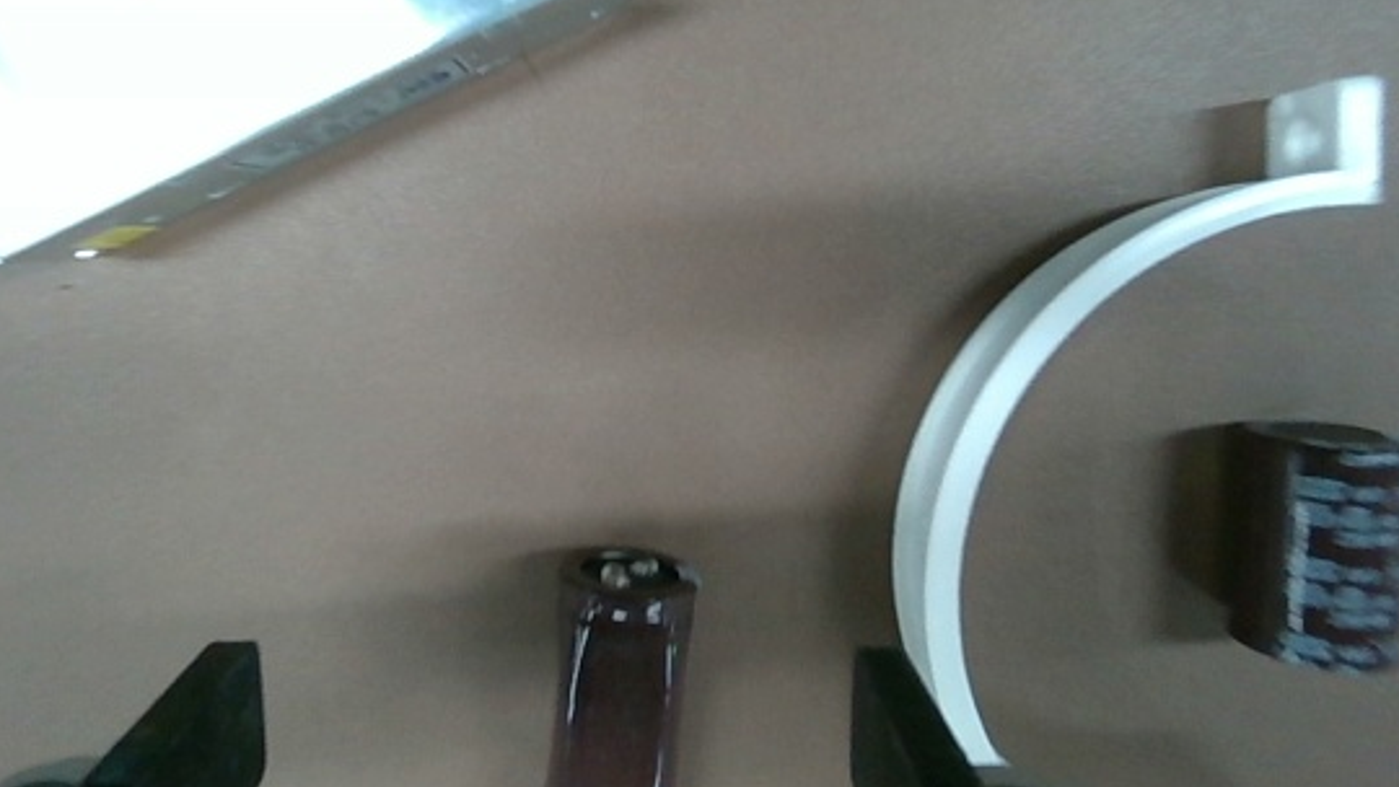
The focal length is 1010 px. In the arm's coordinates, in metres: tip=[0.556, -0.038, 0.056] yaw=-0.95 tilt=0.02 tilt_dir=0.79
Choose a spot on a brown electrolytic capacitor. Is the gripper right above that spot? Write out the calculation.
Brown electrolytic capacitor: pixel (625, 596)
Spot straight below the gripper: (569, 614)
Error right in the picture ≈ 0.012 m
Error up in the picture ≈ 0.004 m
Picture right, in the arm's axes = (cos(yaw), sin(yaw)) = (cos(-0.95), sin(-0.95)) = (0.582, -0.813)
Picture up, in the arm's axes = (-sin(yaw), cos(yaw)) = (0.813, 0.582)
Move = error right × picture right + error up × picture up = 0.012 × (0.582, -0.813) + 0.004 × (0.813, 0.582) = (0.010, -0.007) m
Target = tip + move = (0.556, -0.038) + (0.010, -0.007) = (0.566, -0.045) m
Distance to move = √(0.010² + (-0.007)²) = 0.012 m
Lined up (within 0.02 m)? 0.012 < 0.02, so yes
